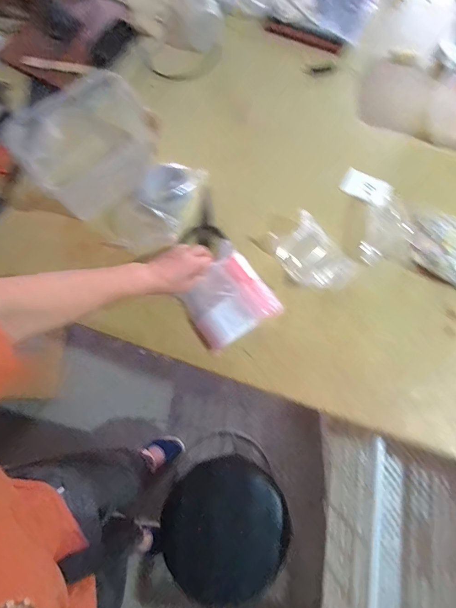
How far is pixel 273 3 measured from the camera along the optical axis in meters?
0.79

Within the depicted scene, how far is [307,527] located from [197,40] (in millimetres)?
1595

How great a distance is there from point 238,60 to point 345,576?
3.922 ft

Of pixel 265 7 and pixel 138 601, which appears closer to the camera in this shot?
pixel 265 7

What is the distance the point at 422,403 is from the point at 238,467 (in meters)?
0.47

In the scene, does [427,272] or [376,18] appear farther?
[376,18]

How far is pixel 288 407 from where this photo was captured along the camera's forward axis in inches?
52.33

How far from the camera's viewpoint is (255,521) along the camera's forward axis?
0.79 m

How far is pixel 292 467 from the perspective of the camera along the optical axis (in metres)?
1.30

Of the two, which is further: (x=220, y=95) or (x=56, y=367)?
(x=56, y=367)

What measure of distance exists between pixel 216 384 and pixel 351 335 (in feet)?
2.53

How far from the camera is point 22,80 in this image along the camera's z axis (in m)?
0.75

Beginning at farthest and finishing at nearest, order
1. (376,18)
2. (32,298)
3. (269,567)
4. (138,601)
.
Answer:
(138,601) → (376,18) → (269,567) → (32,298)

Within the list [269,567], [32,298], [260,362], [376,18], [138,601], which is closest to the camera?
[32,298]

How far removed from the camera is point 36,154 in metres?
0.70

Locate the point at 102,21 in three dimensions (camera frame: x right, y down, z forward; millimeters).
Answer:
(-288, -647, 758)

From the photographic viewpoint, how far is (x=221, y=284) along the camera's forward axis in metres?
0.63

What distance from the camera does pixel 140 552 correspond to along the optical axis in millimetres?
1101

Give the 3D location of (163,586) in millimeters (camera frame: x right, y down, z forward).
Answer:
(-219, 959, 1134)

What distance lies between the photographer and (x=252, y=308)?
60.3cm

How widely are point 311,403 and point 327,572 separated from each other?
1.779ft

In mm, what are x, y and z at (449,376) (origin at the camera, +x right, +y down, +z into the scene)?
(397, 130, 597)

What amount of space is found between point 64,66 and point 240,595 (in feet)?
4.13
